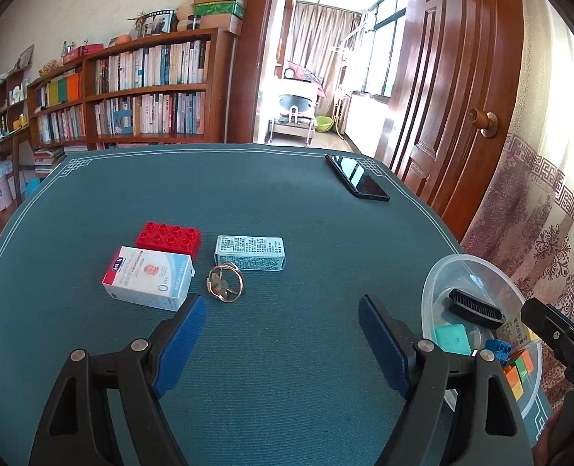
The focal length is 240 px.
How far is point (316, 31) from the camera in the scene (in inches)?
129.70

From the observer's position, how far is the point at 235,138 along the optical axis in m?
1.16

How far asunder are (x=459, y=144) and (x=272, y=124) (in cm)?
277.7

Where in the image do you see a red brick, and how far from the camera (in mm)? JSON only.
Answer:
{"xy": [168, 237], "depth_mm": 210}

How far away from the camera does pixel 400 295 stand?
0.757 ft

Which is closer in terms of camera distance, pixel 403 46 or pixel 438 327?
pixel 438 327

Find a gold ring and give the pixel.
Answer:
(225, 283)

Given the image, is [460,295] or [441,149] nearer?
[460,295]

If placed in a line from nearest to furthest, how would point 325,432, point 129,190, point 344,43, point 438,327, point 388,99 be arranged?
point 325,432
point 438,327
point 129,190
point 388,99
point 344,43

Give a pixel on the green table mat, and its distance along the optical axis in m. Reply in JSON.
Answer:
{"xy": [284, 208], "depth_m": 0.318}

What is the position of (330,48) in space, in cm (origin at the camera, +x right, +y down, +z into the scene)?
(84.8, -350.9, 347.6)

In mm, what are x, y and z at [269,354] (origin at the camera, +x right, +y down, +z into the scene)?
(-13, 94, 167)

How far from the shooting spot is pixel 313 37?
11.113ft

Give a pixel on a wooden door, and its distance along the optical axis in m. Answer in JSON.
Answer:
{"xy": [458, 92], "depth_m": 0.510}

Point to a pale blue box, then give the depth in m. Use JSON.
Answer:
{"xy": [250, 252], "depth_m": 0.215}

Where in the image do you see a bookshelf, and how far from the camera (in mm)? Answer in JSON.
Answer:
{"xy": [130, 92], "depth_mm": 823}

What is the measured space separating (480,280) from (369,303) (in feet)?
0.87

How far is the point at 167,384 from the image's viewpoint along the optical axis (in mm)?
60

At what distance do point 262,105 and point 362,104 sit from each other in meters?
2.84

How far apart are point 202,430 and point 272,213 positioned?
25.3 centimetres

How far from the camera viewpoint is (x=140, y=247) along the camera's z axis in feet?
0.67

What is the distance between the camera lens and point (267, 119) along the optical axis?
2790mm

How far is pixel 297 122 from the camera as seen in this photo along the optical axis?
9.249 ft
